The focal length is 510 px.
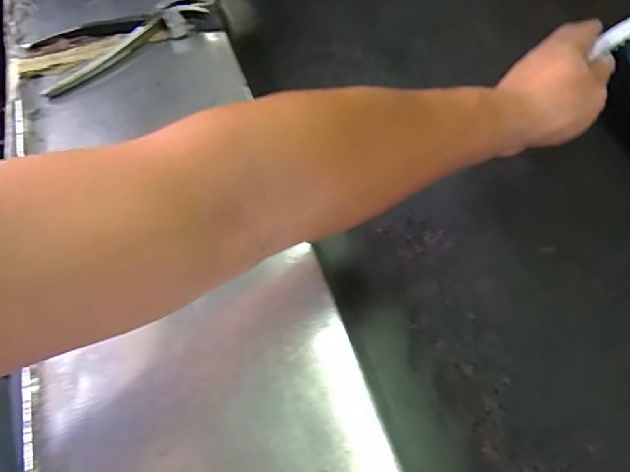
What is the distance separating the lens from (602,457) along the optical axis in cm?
37.4

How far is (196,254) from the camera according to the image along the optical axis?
0.778ft

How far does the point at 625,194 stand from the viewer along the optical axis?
0.516m

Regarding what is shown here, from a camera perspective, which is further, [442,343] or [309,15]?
[309,15]

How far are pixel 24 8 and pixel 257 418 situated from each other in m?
0.548

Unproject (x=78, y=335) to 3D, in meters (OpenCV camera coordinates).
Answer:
(-0.106, 0.045, 0.213)

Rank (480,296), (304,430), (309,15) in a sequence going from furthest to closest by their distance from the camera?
(309,15)
(480,296)
(304,430)

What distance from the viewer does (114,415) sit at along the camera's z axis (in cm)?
32.0

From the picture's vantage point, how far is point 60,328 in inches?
7.81

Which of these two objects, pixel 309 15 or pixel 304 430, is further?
pixel 309 15

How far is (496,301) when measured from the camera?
43.8 cm

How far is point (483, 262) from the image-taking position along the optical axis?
0.456 m

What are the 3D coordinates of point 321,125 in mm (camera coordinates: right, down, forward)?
(2, -59, 276)

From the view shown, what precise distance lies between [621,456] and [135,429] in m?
0.325

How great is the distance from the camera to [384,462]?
0.322 meters

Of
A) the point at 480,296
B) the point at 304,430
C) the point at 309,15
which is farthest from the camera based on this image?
the point at 309,15

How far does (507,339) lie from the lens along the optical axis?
16.58 inches

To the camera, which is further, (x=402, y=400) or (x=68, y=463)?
(x=402, y=400)

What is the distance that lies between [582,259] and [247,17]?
45.7 centimetres

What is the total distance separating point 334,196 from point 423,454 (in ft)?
0.648

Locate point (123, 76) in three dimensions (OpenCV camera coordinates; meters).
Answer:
(-0.210, -0.175, 0.531)

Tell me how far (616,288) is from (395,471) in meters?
0.251

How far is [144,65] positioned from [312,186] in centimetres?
36.0
